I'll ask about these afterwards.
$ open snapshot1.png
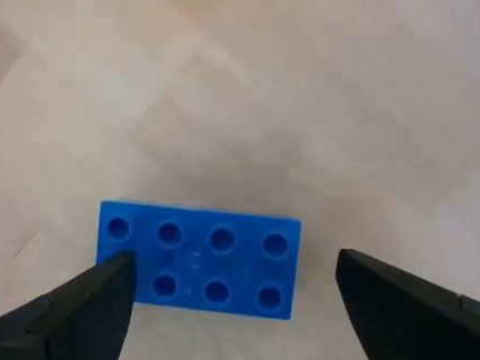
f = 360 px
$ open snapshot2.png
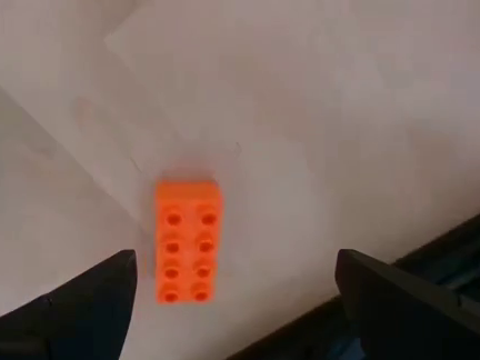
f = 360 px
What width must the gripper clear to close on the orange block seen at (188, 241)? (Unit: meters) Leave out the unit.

0.031

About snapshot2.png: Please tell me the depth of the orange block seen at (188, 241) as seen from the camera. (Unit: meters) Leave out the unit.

0.176

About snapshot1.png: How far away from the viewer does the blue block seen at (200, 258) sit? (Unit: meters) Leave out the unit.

0.115

